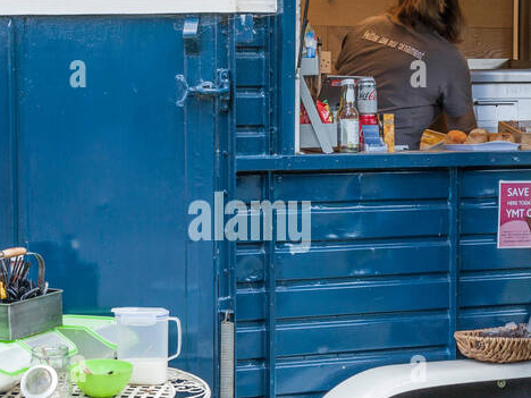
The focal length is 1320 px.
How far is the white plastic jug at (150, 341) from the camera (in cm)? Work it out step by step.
Opposite edges: (146, 307), (146, 384)
Physical span: about 30.5 cm
Span in pixels = 384 - 307 = 77 px
Depth = focal length * physical span / span in pixels = 1320 * 30.5 / 77 = 522.9 cm
